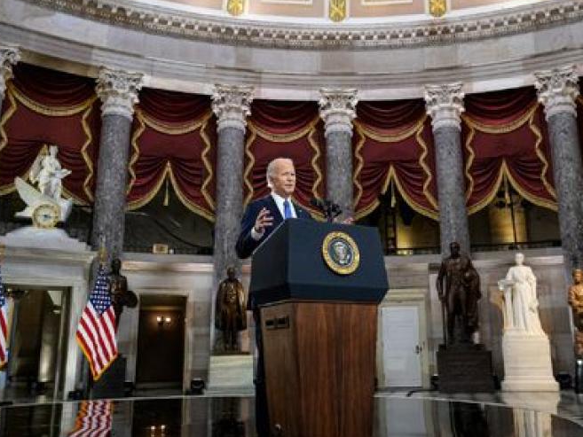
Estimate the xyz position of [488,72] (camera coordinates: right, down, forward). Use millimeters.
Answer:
(5051, -3753, 14875)

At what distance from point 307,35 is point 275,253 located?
1301 cm

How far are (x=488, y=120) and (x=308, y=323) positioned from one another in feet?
43.4

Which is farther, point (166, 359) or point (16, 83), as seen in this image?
point (166, 359)

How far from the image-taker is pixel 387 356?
14.4 metres

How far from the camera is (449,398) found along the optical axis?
1042 centimetres

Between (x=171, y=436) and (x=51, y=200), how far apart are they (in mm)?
9294

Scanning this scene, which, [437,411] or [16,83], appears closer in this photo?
[437,411]

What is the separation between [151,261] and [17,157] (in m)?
3.86

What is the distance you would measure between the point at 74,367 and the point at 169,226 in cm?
681

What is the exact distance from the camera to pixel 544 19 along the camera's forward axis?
1453cm

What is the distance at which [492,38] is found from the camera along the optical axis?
591 inches

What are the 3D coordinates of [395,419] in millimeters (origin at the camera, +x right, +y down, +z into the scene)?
(1089, 2112, 6112)

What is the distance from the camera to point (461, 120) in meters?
15.4

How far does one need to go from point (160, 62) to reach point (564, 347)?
11917 mm

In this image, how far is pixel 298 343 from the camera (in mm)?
3401

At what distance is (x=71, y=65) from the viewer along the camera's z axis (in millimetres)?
14096

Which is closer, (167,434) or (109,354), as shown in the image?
(167,434)

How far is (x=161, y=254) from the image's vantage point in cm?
1446

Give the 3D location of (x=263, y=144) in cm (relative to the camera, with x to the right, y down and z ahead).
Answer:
(-73, -198, 1548)

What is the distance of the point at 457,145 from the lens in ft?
48.3

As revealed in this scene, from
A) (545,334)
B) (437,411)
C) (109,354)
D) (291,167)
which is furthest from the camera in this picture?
(545,334)

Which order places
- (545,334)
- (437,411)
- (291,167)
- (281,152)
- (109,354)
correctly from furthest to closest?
1. (281,152)
2. (545,334)
3. (109,354)
4. (437,411)
5. (291,167)
